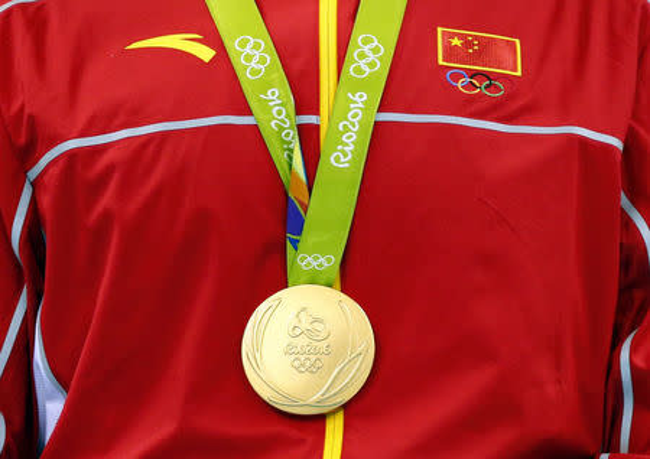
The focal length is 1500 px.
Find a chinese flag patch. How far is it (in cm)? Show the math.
Position in the image: (478, 51)
Edge pixels: (438, 44), (520, 58)
Apparent size = √((520 - 438)² + (58 - 44)²) = 83 px
Real size ≈ 5.7 cm
Depth = focal length × real size / apparent size = 1500 × 5.7 / 83 = 103.0 cm
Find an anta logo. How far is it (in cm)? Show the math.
Position in the image: (178, 45)
Edge pixels: (124, 48), (215, 52)
Apparent size = √((215 - 124)² + (52 - 48)²) = 91 px
Real size ≈ 6.1 cm
Depth = focal length × real size / apparent size = 1500 × 6.1 / 91 = 100.5 cm
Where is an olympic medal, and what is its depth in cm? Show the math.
Position in the image: (308, 350)
Edge pixels: (247, 376), (369, 324)
Apparent size = √((369 - 247)² + (376 - 324)²) = 133 px
Real size ≈ 8.5 cm
Depth = focal length × real size / apparent size = 1500 × 8.5 / 133 = 95.9 cm
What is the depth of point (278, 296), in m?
0.973
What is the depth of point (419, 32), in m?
1.018
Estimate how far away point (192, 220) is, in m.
0.981
